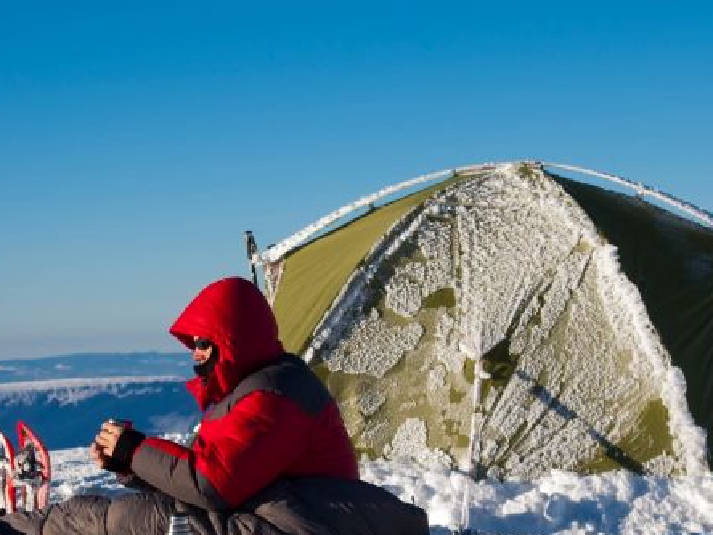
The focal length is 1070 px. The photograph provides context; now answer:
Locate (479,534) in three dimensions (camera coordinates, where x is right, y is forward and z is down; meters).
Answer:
(0.77, 6.67, 1.67)

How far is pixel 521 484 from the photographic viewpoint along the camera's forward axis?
7707 millimetres

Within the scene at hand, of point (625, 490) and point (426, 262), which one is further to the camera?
point (426, 262)

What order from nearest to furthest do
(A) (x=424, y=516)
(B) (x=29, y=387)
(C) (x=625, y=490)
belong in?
(A) (x=424, y=516) → (C) (x=625, y=490) → (B) (x=29, y=387)

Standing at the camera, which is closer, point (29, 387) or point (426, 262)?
point (426, 262)

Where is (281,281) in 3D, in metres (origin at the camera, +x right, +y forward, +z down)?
(-0.71, 10.18, 0.14)

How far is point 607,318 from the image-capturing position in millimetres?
8155

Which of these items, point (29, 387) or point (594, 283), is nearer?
point (594, 283)

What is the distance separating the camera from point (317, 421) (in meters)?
4.92

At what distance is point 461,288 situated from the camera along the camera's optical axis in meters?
8.56

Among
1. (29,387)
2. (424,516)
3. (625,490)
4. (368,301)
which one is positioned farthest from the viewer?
(29,387)

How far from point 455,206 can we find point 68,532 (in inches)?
197

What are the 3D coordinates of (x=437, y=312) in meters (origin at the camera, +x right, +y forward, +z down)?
(0.64, 8.55, 0.36)

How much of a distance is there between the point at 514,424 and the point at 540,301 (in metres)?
0.98

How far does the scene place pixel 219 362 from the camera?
16.5ft

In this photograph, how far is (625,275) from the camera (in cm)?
818

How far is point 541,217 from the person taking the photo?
344 inches

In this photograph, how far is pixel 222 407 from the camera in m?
4.95

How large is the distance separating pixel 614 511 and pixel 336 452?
284 centimetres

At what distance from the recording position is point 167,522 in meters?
4.71

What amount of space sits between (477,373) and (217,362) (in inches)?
136

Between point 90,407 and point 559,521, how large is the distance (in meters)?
39.0

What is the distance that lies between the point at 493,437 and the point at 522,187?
2157mm
